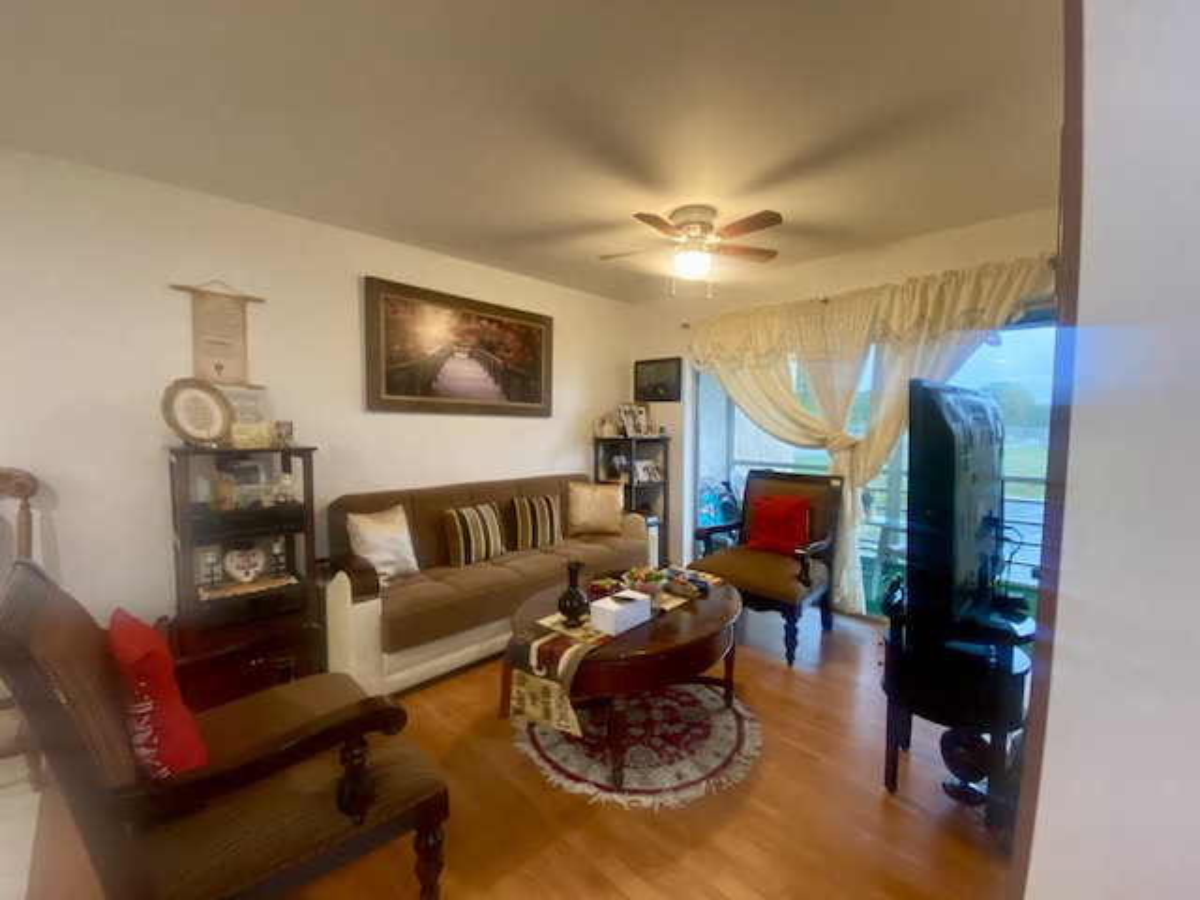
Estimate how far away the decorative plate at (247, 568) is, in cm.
245.9
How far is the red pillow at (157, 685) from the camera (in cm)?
115.3
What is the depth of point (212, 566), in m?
2.420
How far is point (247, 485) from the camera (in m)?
2.564
